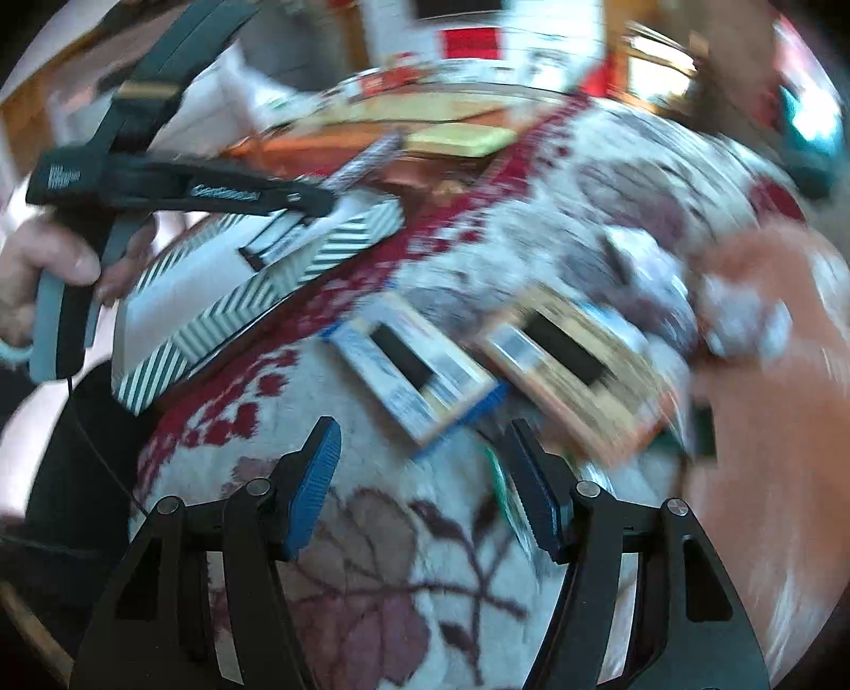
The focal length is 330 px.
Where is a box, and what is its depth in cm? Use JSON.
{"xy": [223, 302], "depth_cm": 23.1}
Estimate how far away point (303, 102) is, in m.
1.052
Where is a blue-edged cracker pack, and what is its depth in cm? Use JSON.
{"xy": [419, 366], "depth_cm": 19.2}
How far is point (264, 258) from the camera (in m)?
0.181
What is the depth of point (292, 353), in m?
0.254
